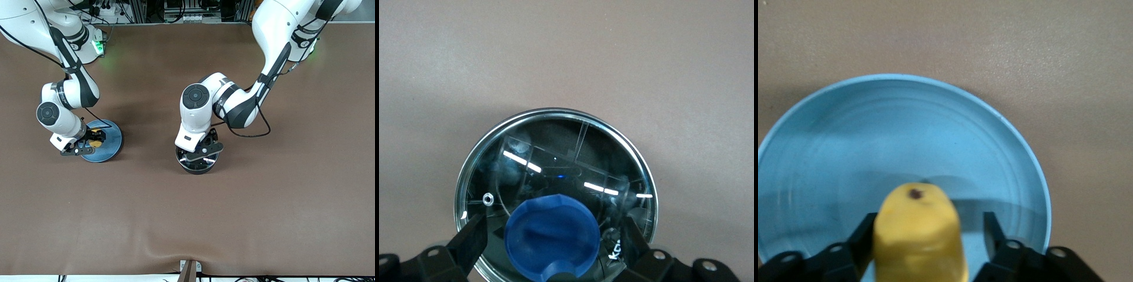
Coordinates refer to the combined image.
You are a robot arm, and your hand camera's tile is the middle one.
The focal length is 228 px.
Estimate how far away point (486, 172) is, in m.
0.20
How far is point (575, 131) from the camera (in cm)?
23.3
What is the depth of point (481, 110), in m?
0.27
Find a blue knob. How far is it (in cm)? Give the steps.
Position in the image: (552, 237)
Edges: (504, 243), (599, 232)
Size in pixels = sqrt((599 - 504)^2 + (243 - 232)^2) = 96 px
True size ≈ 6.0 cm
Depth = focal length * true size / size in pixels = 228 * 6.0 / 96 = 14.2 cm
